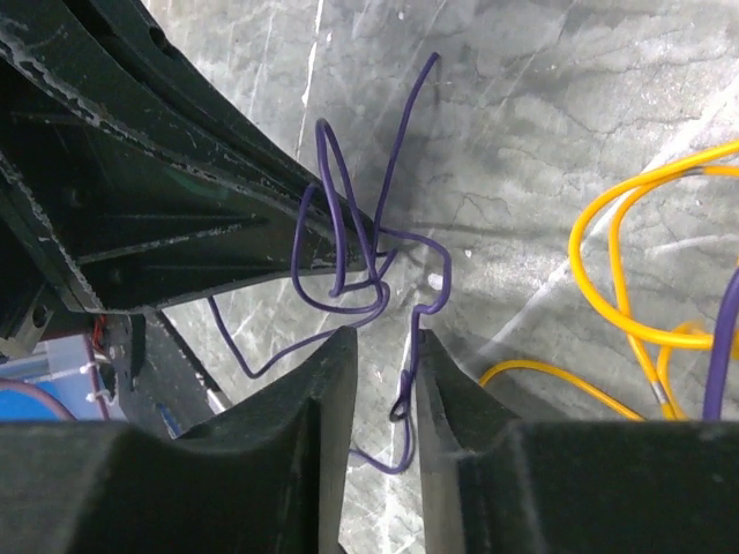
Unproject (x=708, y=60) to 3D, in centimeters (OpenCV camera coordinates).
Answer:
(6.6, -4.2, 9.2)

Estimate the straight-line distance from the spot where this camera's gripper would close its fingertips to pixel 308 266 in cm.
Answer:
3.3

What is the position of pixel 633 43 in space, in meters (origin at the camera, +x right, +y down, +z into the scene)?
(0.056, -0.050, 0.103)

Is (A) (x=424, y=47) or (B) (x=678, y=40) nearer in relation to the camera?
(B) (x=678, y=40)

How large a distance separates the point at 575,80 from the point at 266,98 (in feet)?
0.461

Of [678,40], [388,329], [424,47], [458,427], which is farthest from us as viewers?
[388,329]

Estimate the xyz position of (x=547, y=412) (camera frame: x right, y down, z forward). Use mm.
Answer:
(47, 36, 130)

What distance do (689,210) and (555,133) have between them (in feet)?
0.118

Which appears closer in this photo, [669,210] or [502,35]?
[669,210]

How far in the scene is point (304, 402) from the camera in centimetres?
8.9

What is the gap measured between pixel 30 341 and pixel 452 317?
4.56 inches

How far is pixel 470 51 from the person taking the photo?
0.440 feet

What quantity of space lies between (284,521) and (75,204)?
0.099m

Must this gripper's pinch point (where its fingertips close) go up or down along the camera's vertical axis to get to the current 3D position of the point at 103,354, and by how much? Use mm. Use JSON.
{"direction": "down", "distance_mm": 51}

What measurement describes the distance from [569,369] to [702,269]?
40 millimetres

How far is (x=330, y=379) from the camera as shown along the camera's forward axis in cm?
10.6

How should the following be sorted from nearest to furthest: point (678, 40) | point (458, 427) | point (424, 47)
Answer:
point (458, 427) < point (678, 40) < point (424, 47)

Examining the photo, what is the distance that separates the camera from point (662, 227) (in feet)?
0.337

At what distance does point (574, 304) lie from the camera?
4.75 inches

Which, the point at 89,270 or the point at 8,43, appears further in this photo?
the point at 89,270

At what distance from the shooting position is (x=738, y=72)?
0.089 m

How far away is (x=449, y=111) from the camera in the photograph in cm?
14.2

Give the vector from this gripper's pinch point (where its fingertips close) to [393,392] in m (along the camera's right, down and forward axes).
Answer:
(0.004, 0.023, 0.028)

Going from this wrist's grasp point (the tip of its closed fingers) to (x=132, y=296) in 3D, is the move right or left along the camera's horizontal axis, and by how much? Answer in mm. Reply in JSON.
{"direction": "left", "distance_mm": 74}

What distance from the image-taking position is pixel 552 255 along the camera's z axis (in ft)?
0.405

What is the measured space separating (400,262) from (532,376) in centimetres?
5.7

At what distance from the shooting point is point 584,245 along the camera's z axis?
0.383ft
